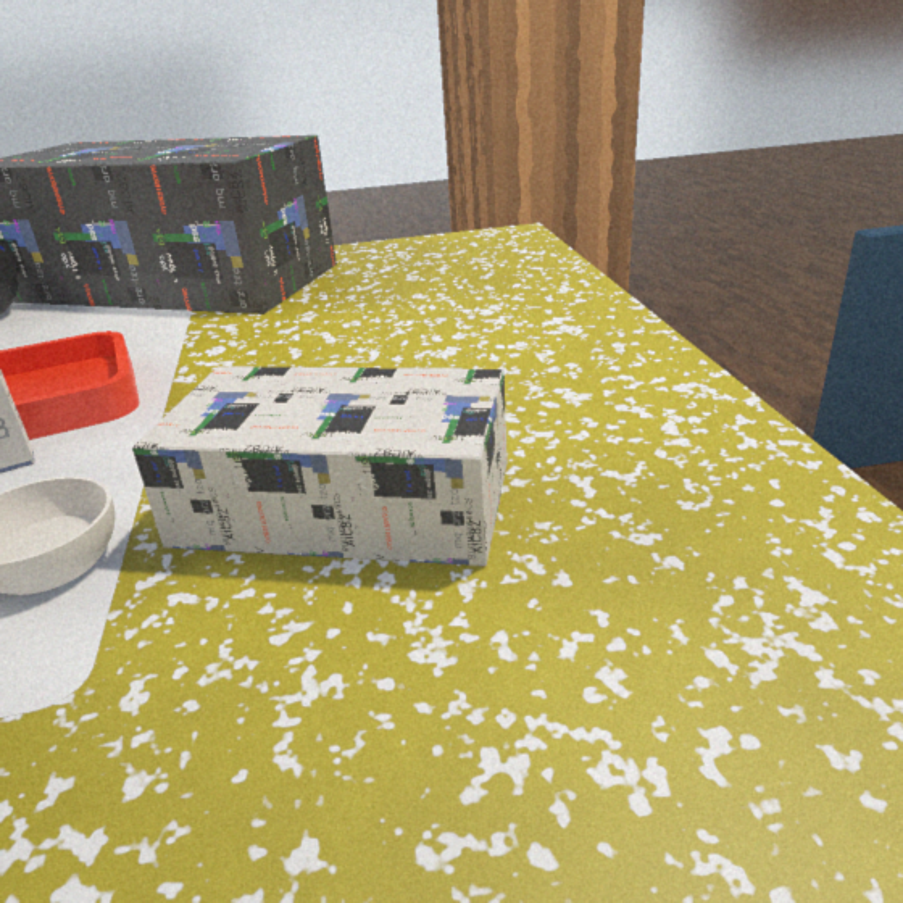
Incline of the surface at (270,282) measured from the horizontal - 90°
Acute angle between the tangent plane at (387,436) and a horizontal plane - 0°
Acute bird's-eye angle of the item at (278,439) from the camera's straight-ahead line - 78°
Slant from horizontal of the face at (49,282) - 90°
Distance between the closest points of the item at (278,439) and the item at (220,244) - 21.5 cm
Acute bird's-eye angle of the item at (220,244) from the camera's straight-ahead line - 71°
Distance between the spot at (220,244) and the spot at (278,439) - 31.3 cm
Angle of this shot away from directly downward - 60°
